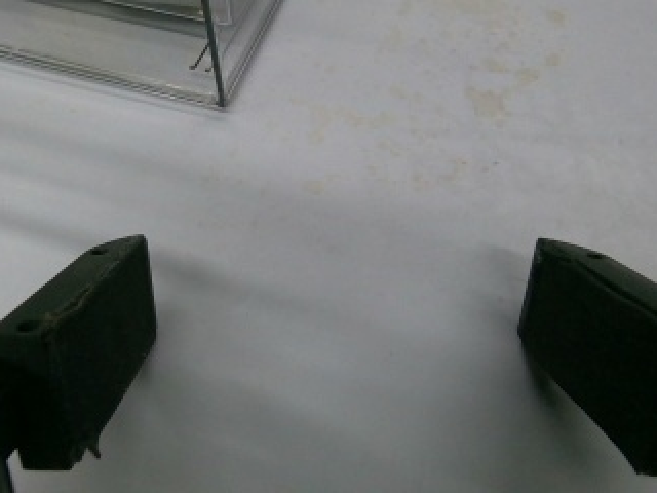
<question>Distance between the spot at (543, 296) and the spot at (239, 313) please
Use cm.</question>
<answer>Roughly 6.3cm.</answer>
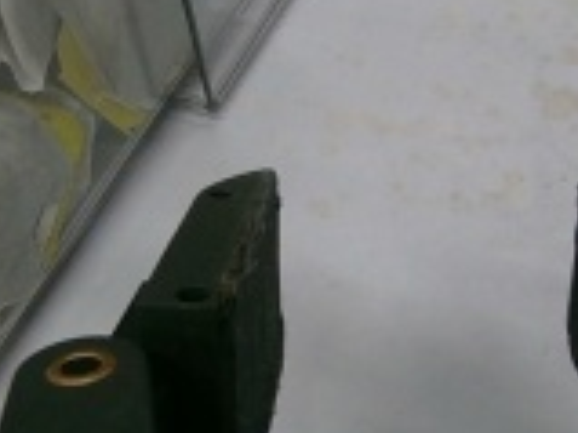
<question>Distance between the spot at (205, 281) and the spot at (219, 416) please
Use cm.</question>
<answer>Roughly 1.3cm.</answer>
